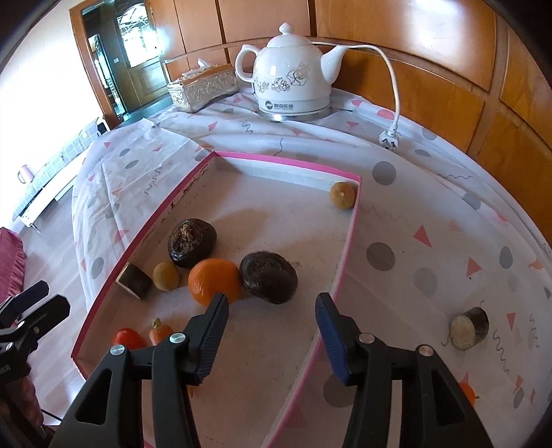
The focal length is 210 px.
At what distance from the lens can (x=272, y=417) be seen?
0.112 m

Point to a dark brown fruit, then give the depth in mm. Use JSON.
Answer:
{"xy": [268, 276], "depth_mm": 141}

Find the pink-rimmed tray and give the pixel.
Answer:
[348,248]

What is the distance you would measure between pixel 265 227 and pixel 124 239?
7.12 inches

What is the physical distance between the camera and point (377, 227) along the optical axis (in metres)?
0.195

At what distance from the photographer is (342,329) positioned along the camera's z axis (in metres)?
0.077

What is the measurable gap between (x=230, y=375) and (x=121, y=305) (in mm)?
132

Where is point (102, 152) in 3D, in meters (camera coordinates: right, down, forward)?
(-0.474, -0.250, 0.418)

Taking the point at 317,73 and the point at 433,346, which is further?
the point at 317,73

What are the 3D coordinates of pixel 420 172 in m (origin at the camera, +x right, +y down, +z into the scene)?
(0.185, -0.084, 0.205)

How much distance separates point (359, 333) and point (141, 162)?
43.0 centimetres

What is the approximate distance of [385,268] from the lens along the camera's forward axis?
171 millimetres

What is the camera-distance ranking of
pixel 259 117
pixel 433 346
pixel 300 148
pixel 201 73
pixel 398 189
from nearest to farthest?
pixel 433 346, pixel 398 189, pixel 300 148, pixel 259 117, pixel 201 73

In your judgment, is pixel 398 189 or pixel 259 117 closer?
pixel 398 189

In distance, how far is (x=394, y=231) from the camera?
0.191 meters

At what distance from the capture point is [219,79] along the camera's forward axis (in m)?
0.433

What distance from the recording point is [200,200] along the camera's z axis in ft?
0.777

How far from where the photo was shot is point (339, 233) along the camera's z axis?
7.55 inches

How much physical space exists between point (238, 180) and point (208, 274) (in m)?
0.146
